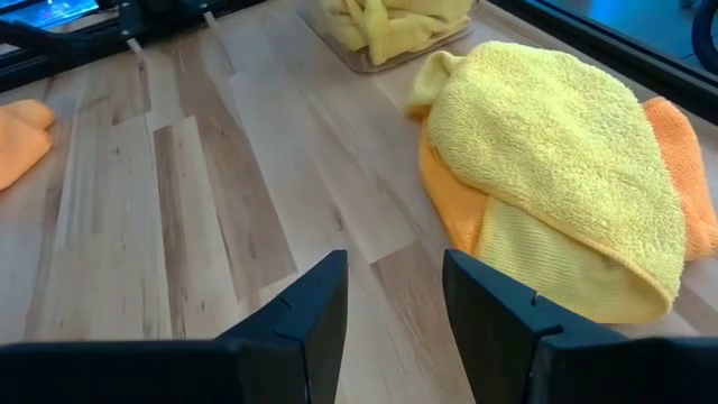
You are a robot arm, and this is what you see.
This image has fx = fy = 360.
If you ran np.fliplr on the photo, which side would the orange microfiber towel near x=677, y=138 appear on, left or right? Left
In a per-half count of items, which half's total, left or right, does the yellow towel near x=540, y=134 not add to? Left
